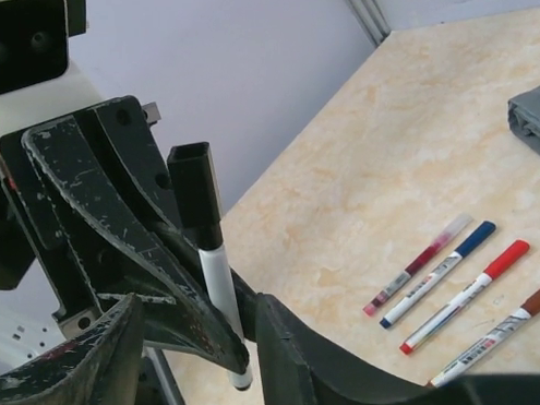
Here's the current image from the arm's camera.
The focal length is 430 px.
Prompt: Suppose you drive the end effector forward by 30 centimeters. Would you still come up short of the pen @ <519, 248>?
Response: No.

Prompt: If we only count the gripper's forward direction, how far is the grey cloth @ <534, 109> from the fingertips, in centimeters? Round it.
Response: 29

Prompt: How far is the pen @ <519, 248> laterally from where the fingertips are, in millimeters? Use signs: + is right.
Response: 271

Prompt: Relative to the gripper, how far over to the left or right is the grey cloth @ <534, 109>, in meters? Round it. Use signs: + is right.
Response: 0.32

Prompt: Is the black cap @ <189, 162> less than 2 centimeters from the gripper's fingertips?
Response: No.

